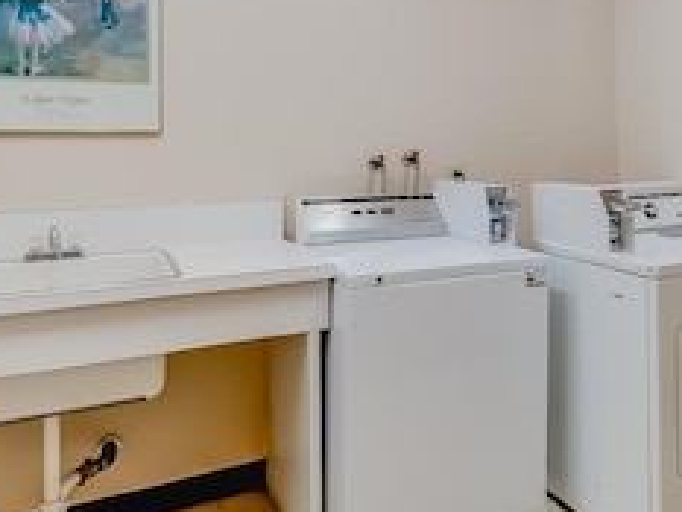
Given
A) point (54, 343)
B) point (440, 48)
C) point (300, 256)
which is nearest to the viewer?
point (54, 343)

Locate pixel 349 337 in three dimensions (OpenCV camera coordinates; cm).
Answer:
(5, 22, 210)

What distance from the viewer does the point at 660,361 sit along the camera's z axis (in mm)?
2022

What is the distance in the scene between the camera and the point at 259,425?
2888mm

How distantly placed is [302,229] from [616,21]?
1747 mm

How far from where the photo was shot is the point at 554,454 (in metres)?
2.60

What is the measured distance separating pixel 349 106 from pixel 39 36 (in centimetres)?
107

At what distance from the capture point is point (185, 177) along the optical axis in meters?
2.66

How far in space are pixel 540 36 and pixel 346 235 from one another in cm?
131

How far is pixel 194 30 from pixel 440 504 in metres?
1.79

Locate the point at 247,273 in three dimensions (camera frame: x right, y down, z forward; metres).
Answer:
(-0.23, 0.03, 2.12)

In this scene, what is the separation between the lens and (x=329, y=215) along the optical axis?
106 inches

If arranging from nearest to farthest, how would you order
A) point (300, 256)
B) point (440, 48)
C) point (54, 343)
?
point (54, 343) < point (300, 256) < point (440, 48)

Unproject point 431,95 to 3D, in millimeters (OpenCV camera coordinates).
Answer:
(401, -686, 2910)

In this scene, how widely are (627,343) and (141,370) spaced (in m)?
1.44

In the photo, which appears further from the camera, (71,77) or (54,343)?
(71,77)

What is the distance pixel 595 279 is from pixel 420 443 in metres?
0.76

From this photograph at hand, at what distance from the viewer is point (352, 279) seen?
2.08 m

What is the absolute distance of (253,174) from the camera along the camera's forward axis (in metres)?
2.73

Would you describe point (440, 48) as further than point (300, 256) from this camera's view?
Yes

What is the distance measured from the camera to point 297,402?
241 centimetres

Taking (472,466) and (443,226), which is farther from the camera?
(443,226)

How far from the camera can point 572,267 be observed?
2.39 metres
